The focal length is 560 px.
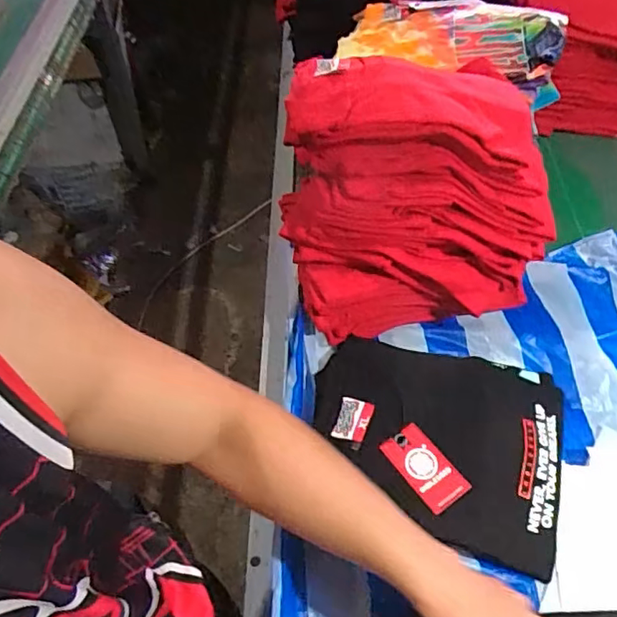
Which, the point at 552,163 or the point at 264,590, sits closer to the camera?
the point at 264,590

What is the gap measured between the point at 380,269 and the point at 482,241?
0.12 metres

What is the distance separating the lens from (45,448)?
27.6 cm

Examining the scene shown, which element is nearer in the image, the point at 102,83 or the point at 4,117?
the point at 4,117

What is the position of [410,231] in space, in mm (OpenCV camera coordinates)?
(117, -89, 651)

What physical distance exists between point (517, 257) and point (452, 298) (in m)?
0.09

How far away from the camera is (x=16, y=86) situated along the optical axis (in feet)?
3.41

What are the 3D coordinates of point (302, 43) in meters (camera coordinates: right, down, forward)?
(-0.012, -0.567, 1.206)

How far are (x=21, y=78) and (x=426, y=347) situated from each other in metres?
0.91

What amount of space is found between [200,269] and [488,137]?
1551mm

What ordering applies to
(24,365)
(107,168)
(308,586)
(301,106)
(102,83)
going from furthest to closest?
1. (107,168)
2. (102,83)
3. (301,106)
4. (308,586)
5. (24,365)

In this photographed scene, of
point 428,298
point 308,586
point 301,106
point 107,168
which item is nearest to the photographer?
point 308,586

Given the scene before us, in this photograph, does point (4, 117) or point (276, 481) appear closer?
point (276, 481)

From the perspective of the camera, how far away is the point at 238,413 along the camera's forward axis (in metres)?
0.43

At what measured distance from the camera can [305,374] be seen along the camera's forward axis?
0.72 meters

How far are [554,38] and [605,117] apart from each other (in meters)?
0.36

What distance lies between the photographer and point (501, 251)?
0.67 meters

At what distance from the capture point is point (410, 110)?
594 millimetres

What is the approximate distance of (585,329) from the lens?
75.4 cm

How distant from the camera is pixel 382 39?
773 mm

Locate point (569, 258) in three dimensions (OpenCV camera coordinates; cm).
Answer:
(38.5, -7.4, 83.2)

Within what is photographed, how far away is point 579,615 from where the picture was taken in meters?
0.53

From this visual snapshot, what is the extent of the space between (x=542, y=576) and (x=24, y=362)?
531mm
